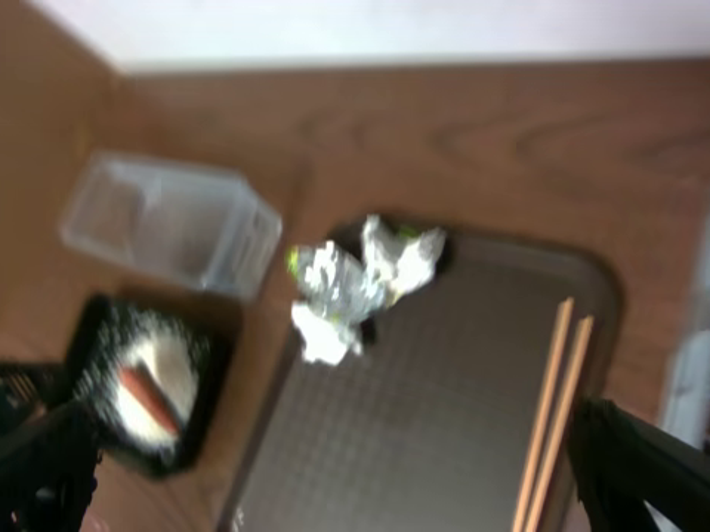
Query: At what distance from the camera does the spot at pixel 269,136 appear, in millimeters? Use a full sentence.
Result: In this image, the depth of the spot at pixel 269,136 is roughly 670 millimeters.
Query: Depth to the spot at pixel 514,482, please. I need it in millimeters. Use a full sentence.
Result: Seen from the camera, the spot at pixel 514,482 lies at a depth of 407 millimeters.
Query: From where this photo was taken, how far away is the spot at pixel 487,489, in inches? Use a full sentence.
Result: Along the camera's viewing axis, the spot at pixel 487,489 is 16.3 inches out.
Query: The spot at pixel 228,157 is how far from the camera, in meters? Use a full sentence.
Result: Measured from the camera, the spot at pixel 228,157 is 0.693 meters away.
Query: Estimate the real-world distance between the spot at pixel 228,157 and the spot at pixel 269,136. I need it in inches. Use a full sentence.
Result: Measured point to point, the spot at pixel 228,157 and the spot at pixel 269,136 are 2.9 inches apart.
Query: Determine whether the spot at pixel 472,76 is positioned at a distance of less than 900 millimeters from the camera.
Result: Yes.
